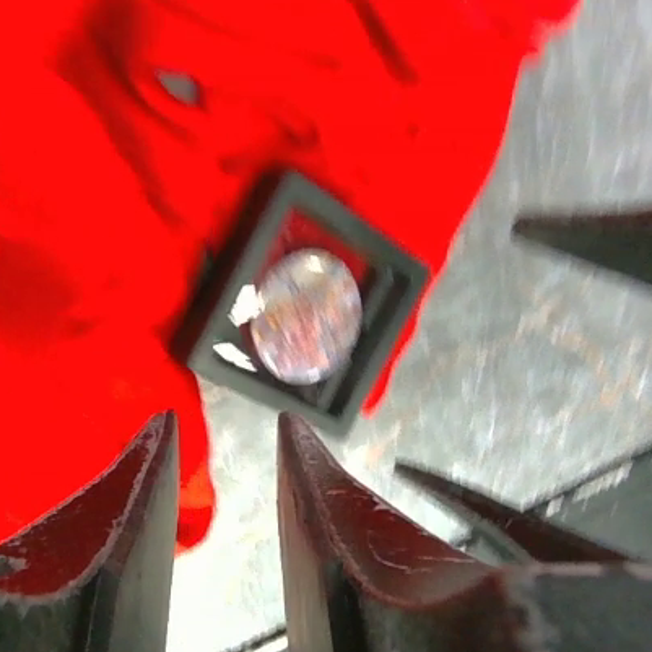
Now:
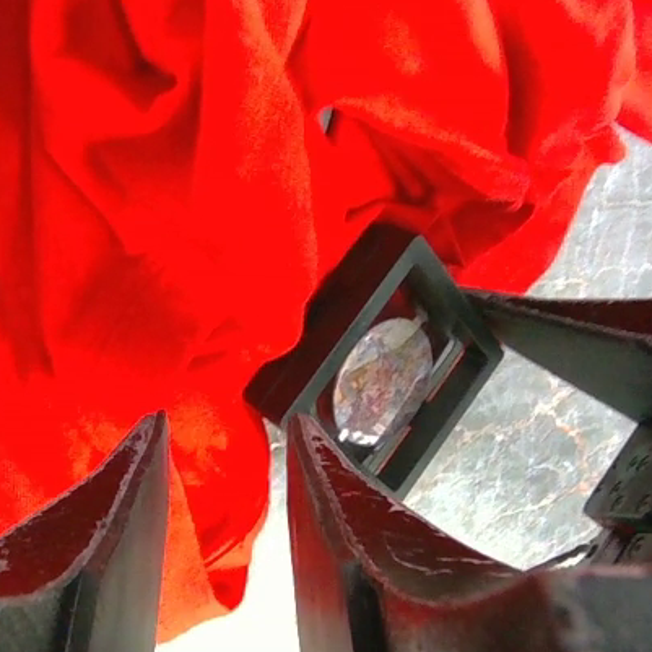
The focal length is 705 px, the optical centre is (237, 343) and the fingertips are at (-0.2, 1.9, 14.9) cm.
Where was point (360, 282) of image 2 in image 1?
[240, 232]
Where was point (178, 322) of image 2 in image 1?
[60, 292]
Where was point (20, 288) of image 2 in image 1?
out of view
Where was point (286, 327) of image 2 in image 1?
[170, 289]
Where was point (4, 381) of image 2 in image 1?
out of view
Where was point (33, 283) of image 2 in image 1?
out of view
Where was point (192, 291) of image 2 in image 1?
[68, 263]
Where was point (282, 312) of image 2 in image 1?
[160, 278]
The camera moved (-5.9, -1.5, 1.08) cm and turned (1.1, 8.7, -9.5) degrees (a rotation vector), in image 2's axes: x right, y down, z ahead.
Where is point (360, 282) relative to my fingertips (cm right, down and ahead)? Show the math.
Match in image 1: (240, 232)
Lens distortion: small
Without the rotation = (240, 232) rotated by (-1.1, -8.7, 9.5) degrees = (150, 238)
Shift in x = 150 - 360 = -210 px
Pixels from centre = 150 - 237 = -87 px
Depth = (focal length * move right - pixels from centre * move ahead) / shift = (705 * (-5.9) - (-87) * 1.08) / (-210) = (-4159.5 - (-93.96)) / (-210) = -4065.54 / (-210) = 19.4 cm
Right of the camera = (x - centre x) * depth / focal length = (360 - 237) * 19.4 / 705 = 3.4 cm
Down from the camera = (y - centre y) * depth / focal length = (282 - 343) * 19.4 / 705 = -1.7 cm
From the fingertips = (right, down, depth) - fingertips = (3.4, -1.7, 19.4) - (-0.2, 1.9, 14.9) = (3.6, -3.6, 4.5) cm
Would closing now pinch that exact spot? no
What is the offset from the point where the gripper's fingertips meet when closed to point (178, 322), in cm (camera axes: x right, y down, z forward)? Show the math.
Match in image 1: (60, 292)
Lens distortion: small
Without the rotation = (60, 292) rotated by (-1.1, -8.7, 9.5) degrees = (-48, 264)
Shift in x = -48 - 178 = -226 px
Pixels from centre = -48 - 237 = -285 px
Depth = (focal length * move right - pixels from centre * move ahead) / shift = (705 * (-5.9) - (-285) * 1.08) / (-226) = (-4159.5 - (-307.8)) / (-226) = -3851.7 / (-226) = 17.0 cm
Right of the camera = (x - centre x) * depth / focal length = (178 - 237) * 17.0 / 705 = -1.4 cm
Down from the camera = (y - centre y) * depth / focal length = (322 - 343) * 17.0 / 705 = -0.5 cm
From the fingertips = (right, down, depth) - fingertips = (-1.4, -0.5, 17.0) - (-0.2, 1.9, 14.9) = (-1.2, -2.4, 2.1) cm
Would closing now pinch that exact spot? no
